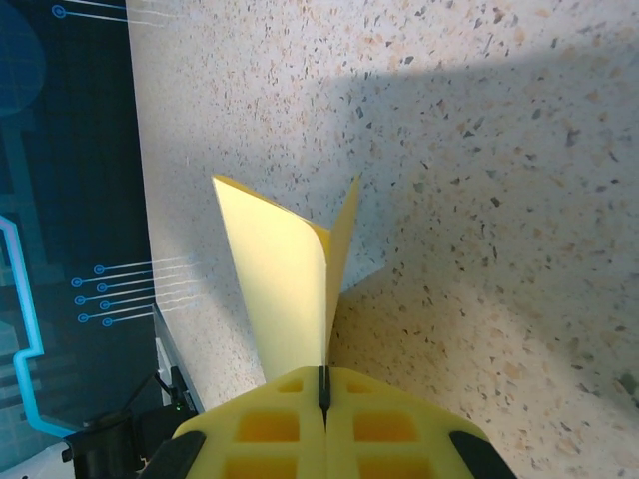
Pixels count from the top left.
> Need depth of point x=175, y=138 from the camera.
(A) 418 millimetres
(B) 712 millimetres
A
> What depth does the camera see point x=520, y=212 at?
(A) 96 millimetres
(B) 160 millimetres
A
> farther from camera: point x=123, y=60 or point x=304, y=174?
(A) point x=304, y=174
(B) point x=123, y=60
B
> How far is point x=545, y=459 from where the picture was taken?
(A) 98 millimetres
(B) 139 millimetres
(C) 197 millimetres
(D) 70 millimetres
A
> Can you tell how far point x=104, y=67 is from the camera?
(A) 344 millimetres
(B) 655 millimetres
(C) 180 millimetres
(D) 95 millimetres
B
> Find the distance between point x=123, y=60 and point x=104, y=67.
(A) 33 millimetres
(B) 68 millimetres
A
> i need the depth for point x=477, y=240
(A) 52 millimetres
(B) 108 millimetres
B
> Measure how far point x=304, y=174 and point x=175, y=138 are from each other.
(A) 286 millimetres
(B) 151 millimetres
A
